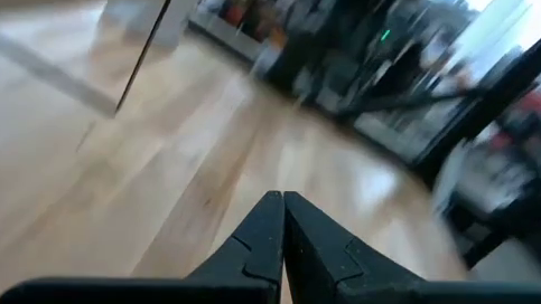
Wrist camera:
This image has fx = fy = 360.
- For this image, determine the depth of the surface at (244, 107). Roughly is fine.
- 23 in
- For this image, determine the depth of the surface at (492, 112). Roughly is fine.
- 28 in
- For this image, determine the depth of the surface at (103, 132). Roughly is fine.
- 14 in
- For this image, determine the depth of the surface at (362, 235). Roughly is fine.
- 19 in
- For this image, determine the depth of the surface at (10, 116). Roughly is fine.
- 12 in
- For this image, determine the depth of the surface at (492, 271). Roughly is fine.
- 33 in
